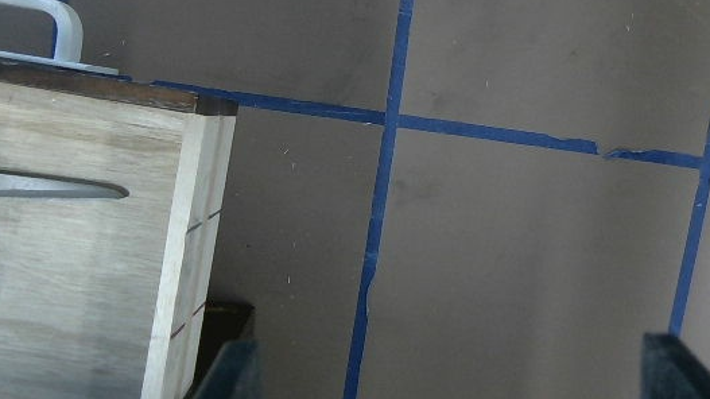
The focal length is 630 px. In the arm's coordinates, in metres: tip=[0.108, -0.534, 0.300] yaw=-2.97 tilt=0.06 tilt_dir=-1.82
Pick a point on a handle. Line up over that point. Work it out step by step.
Handle: at (69, 30)
Going straight down, the gripper lands at: (411, 180)
Gap right in the image ≈ -0.168 m
Gap up in the image ≈ 0.100 m
Image right, in the arm's axes = (cos(yaw), sin(yaw)) = (cos(-2.97), sin(-2.97)) = (-0.985, -0.171)
Image up, in the arm's axes = (-sin(yaw), cos(yaw)) = (0.171, -0.985)
Move = gap right × image right + gap up × image up = -0.168 × (-0.985, -0.171) + 0.100 × (0.171, -0.985) = (0.183, -0.070) m
Goal = tip + move = (0.108, -0.534) + (0.183, -0.070) = (0.291, -0.604) m
Distance to move = √(0.183² + (-0.070)²) = 0.196 m
Lined up already (within 0.02 m)? 0.196 ≥ 0.02, so no
